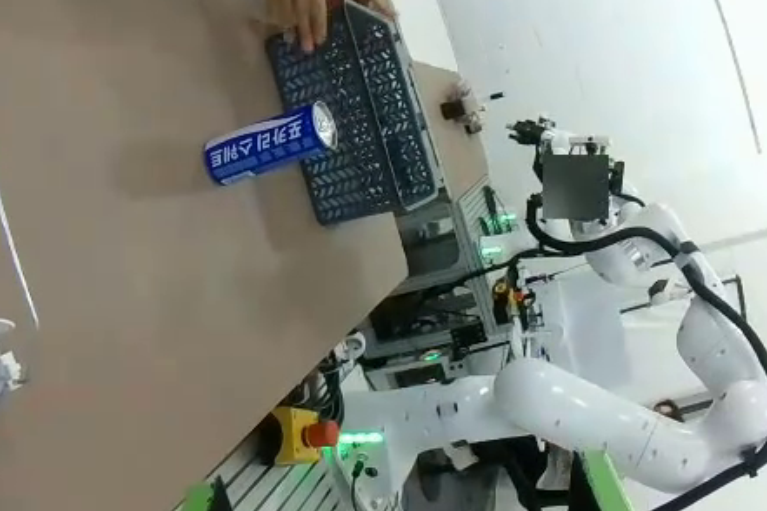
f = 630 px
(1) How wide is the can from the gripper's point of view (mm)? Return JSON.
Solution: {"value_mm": 51}
